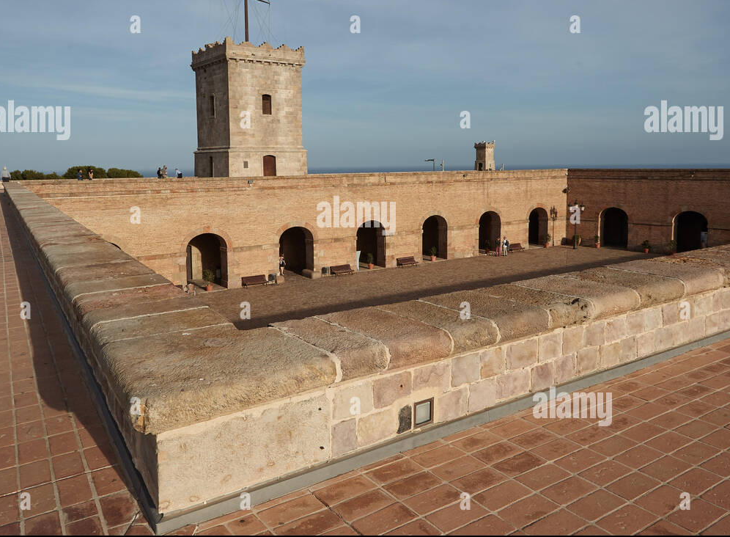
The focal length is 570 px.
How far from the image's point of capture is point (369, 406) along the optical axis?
2.90 metres

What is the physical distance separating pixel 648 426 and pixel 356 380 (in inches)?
72.4

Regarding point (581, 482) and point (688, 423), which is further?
point (688, 423)

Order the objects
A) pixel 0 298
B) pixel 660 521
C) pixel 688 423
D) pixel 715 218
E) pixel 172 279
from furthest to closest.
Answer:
pixel 715 218
pixel 172 279
pixel 0 298
pixel 688 423
pixel 660 521

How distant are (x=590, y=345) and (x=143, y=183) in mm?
16684

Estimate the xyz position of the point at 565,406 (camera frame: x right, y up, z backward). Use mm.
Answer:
(1265, -870, -3629)

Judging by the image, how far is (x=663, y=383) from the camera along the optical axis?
4015 mm

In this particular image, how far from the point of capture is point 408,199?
2390 centimetres

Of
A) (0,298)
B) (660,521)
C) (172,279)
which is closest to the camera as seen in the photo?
(660,521)

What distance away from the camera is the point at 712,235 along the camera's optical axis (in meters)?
24.8

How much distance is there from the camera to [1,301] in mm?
6009

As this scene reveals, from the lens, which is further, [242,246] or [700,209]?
[700,209]

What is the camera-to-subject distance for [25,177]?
3050 cm

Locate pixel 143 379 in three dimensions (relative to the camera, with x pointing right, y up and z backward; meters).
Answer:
(-0.92, -0.46, -2.35)

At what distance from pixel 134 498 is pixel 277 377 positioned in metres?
0.87

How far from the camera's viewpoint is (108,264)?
4.88 m

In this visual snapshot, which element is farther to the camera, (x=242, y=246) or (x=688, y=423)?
(x=242, y=246)

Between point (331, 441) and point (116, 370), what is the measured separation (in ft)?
3.47

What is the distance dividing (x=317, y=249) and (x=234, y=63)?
1000cm

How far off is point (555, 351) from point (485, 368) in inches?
24.8

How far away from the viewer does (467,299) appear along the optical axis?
3874mm

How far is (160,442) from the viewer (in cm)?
228

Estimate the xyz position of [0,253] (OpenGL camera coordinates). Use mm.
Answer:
(-5707, 239, -8776)
